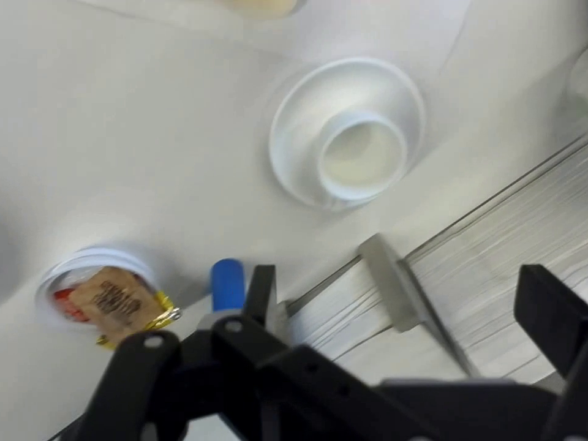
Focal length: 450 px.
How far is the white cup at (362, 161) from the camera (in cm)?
32.7
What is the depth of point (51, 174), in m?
0.325
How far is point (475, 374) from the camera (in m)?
0.374
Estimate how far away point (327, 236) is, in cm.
41.5
